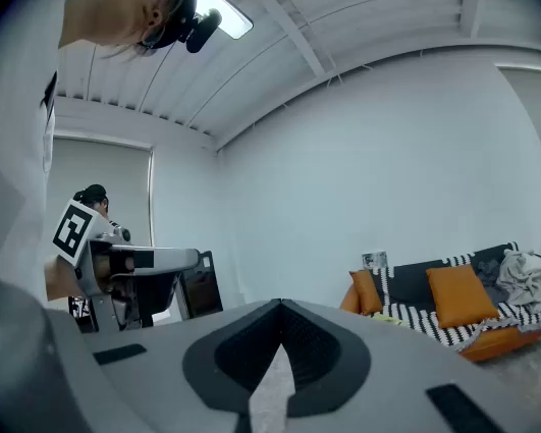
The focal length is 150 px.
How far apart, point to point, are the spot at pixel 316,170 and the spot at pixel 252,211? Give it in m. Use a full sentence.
The distance separating the spot at pixel 316,170 and the spot at pixel 252,211 is roughly 0.97 metres.
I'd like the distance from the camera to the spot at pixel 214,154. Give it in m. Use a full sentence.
Looking through the camera, the spot at pixel 214,154 is about 2.46 metres away.
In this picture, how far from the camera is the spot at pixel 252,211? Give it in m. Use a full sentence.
The depth at the spot at pixel 252,211 is 2.04 metres.
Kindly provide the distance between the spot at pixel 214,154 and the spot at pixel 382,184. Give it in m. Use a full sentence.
In the real scene, the spot at pixel 214,154 and the spot at pixel 382,184 are separated by 2.44 metres, point to point.
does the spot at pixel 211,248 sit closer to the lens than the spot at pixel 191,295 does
nope
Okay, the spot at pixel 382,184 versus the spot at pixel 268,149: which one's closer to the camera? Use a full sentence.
Between the spot at pixel 382,184 and the spot at pixel 268,149, the one more in the foreground is the spot at pixel 382,184.
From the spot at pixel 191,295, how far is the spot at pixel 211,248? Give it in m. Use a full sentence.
The vector from the spot at pixel 191,295 to the spot at pixel 211,248 has a length of 0.81 metres.
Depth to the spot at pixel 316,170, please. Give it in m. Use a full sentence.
The camera is separated from the spot at pixel 316,170 by 1.53 metres.
